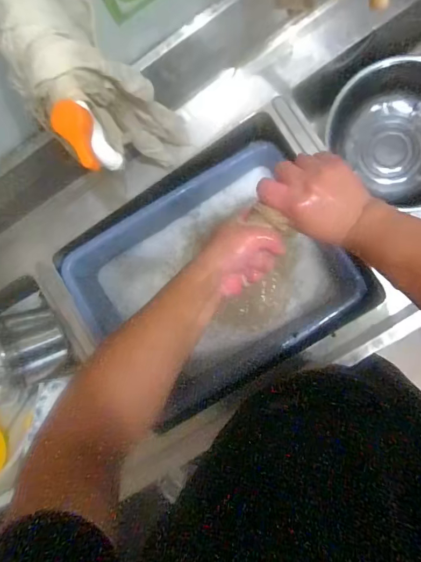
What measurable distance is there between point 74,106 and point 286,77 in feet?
1.554

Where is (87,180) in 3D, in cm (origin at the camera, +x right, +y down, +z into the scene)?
(-23.1, -19.0, 74.2)

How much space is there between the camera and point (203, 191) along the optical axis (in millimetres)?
812

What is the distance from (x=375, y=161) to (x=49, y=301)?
2.583 feet

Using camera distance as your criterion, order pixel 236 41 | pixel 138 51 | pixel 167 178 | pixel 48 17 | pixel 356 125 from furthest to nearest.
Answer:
pixel 356 125 > pixel 167 178 > pixel 236 41 > pixel 138 51 > pixel 48 17

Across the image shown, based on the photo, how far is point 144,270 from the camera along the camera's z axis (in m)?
0.874

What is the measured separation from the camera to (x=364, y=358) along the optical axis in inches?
27.32

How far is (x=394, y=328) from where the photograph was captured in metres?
0.675

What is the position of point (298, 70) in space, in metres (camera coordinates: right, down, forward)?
(0.158, -0.378, 0.699)

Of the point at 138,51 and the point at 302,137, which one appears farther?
the point at 302,137

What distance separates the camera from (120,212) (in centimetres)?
77.7

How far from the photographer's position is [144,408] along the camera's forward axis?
414 mm

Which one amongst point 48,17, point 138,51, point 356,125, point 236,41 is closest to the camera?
point 48,17

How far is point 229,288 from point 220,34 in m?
0.423

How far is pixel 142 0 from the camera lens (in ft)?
1.635

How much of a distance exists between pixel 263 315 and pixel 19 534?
602 mm

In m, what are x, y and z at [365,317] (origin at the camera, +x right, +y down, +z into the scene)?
(0.274, 0.065, 0.684)

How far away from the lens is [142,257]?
0.859 meters

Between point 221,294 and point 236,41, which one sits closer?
point 221,294

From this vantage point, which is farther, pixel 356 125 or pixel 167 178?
pixel 356 125

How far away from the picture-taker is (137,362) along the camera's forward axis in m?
0.423

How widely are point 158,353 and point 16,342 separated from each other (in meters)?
0.389

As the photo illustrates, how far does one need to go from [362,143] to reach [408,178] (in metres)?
0.137
